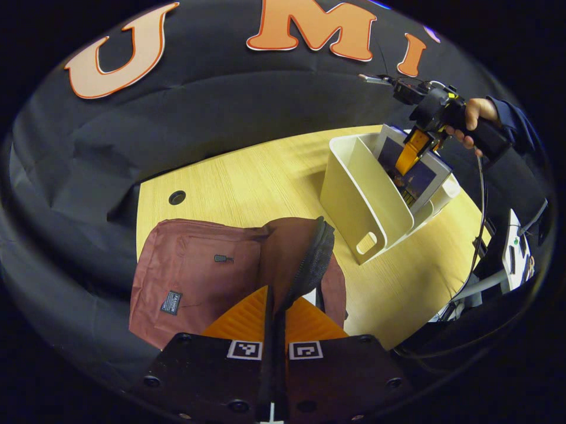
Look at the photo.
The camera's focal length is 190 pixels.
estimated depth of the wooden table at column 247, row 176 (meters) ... 0.536
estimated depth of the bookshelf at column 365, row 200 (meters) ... 0.305
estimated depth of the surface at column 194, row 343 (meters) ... 0.057
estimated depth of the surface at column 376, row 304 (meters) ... 0.334
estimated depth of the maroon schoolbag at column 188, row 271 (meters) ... 0.293
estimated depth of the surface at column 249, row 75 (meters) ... 0.323
